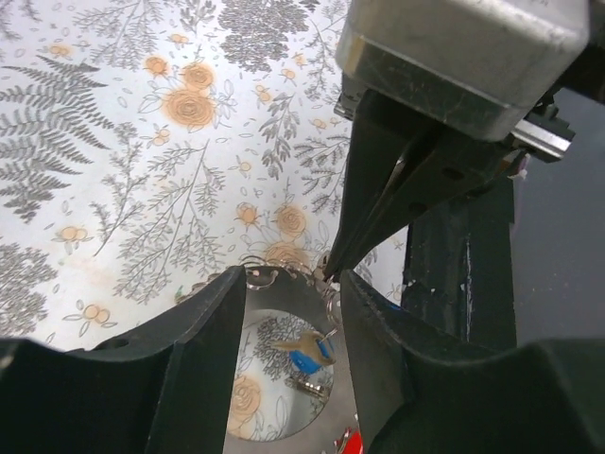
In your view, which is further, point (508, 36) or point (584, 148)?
point (584, 148)

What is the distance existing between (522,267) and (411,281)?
5.63 inches

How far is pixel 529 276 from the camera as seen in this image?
388 mm

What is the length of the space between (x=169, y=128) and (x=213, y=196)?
0.249 feet

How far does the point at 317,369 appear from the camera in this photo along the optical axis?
0.921 ft

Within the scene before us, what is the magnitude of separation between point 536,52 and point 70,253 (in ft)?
0.94

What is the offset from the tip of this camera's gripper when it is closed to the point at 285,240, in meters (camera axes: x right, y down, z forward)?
(-0.007, -0.009, 0.168)

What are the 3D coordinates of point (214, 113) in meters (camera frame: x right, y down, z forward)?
(-0.076, -0.110, 0.348)

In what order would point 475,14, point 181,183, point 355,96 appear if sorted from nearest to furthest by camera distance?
point 475,14 → point 355,96 → point 181,183

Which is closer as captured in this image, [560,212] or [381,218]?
[381,218]

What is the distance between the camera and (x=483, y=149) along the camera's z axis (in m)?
0.12

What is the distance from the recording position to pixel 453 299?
1.138 feet

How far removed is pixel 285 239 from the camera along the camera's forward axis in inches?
12.50

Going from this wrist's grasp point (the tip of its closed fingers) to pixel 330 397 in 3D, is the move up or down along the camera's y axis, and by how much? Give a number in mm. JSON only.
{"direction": "down", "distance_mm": 107}

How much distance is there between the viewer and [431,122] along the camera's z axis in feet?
0.41

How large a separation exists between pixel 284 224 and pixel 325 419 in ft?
0.51

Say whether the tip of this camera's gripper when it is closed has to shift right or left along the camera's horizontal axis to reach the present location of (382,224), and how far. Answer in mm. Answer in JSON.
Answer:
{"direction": "right", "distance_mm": 42}

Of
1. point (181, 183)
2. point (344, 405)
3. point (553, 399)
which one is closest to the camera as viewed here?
point (553, 399)

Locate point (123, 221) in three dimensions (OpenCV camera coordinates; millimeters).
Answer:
(-131, -7, 281)

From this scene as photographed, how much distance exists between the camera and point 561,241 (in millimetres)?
426

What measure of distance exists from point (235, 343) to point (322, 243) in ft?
0.68

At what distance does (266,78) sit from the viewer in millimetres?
388

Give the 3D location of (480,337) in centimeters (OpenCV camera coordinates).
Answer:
(17.0, 9.8, 33.8)

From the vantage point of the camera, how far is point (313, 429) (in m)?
0.26

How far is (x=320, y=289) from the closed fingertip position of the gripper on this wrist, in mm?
77

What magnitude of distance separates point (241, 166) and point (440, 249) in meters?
0.21

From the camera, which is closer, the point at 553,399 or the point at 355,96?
the point at 553,399
